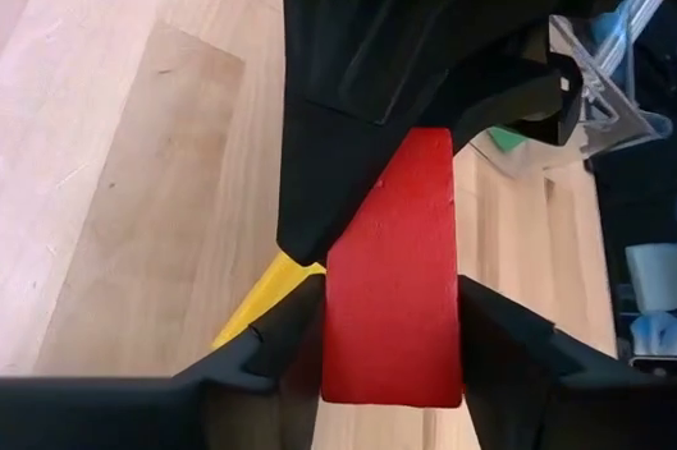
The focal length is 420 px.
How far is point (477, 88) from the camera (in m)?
0.11
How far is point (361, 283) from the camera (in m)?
0.09
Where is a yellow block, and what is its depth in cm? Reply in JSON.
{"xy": [284, 275], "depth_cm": 19.4}
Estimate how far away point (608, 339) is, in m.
0.37
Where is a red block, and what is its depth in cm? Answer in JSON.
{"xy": [392, 320], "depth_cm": 8.7}
